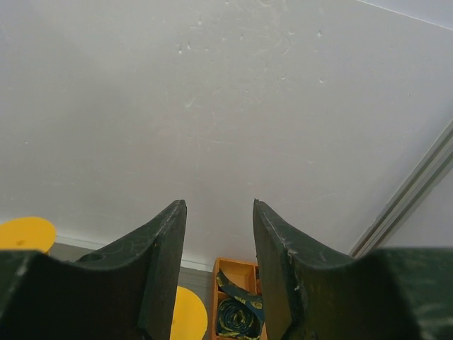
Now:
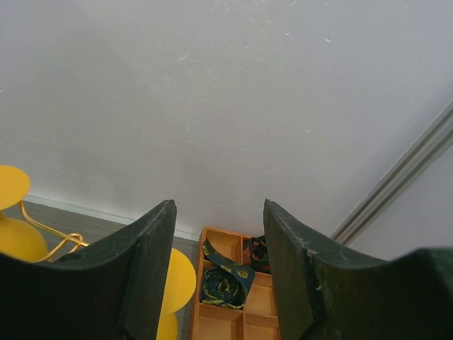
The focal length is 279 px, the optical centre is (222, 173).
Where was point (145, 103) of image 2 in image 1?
[156, 146]
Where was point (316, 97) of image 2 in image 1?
[315, 132]
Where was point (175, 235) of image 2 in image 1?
[190, 267]
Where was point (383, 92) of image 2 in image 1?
[378, 123]
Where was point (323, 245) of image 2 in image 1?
on the gripper
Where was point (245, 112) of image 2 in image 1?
[249, 149]
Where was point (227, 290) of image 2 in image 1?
[243, 321]
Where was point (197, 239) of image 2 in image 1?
[210, 270]
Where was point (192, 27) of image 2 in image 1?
[196, 78]
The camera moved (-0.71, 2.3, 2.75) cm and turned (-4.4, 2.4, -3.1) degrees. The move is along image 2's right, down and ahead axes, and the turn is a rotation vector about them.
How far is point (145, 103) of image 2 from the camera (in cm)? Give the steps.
Same point in image 1: (156, 146)
Lens distortion: small
With the camera's turn undone = (156, 146) rotated by (4.4, -2.4, 3.1) degrees = (145, 120)
Parallax in y = 120 − 103 = 17 px
Pixels from centre = 120 − 173 = -53 px
Depth = (focal length × move down − pixels from centre × move ahead) ÷ parallax = (279 × 2.3 − (-53) × 2.75) ÷ 17 = (641.7 − (-145.75)) ÷ 17 = 787.45 ÷ 17 = 46.3 cm
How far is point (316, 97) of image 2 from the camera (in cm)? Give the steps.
Same point in image 1: (315, 132)
Lens distortion: small
With the camera's turn undone = (315, 132) rotated by (4.4, -2.4, 3.1) degrees = (306, 115)
Parallax in y = 115 − 97 = 18 px
Pixels from centre = 115 − 173 = -58 px
Depth = (focal length × move down − pixels from centre × move ahead) ÷ parallax = (279 × 2.3 − (-58) × 2.75) ÷ 18 = (641.7 − (-159.5)) ÷ 18 = 801.2 ÷ 18 = 44.5 cm
